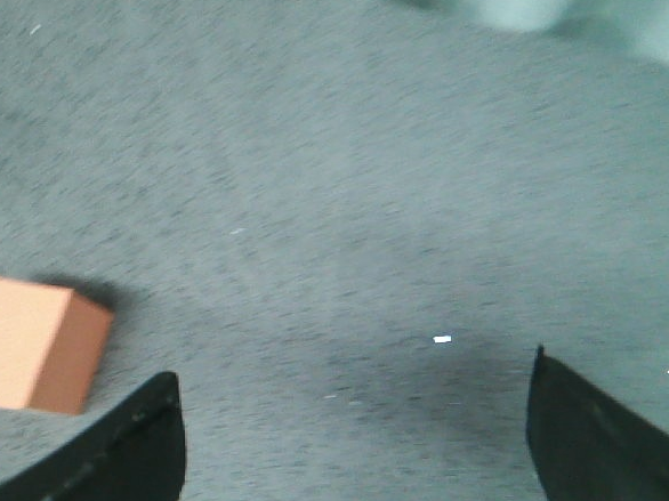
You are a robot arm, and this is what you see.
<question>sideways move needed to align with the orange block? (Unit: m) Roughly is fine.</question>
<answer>left 0.15</answer>
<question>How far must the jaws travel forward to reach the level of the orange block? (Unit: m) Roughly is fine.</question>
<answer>0.15</answer>
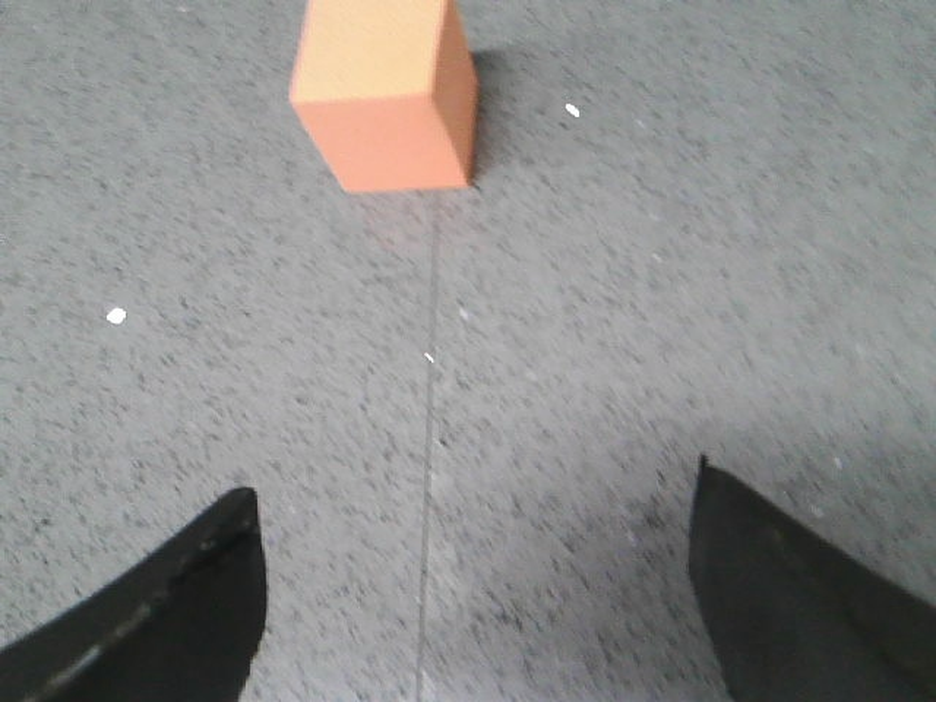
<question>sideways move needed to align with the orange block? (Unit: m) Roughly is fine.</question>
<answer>left 0.03</answer>
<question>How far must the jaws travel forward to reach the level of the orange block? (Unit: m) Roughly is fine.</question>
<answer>0.20</answer>
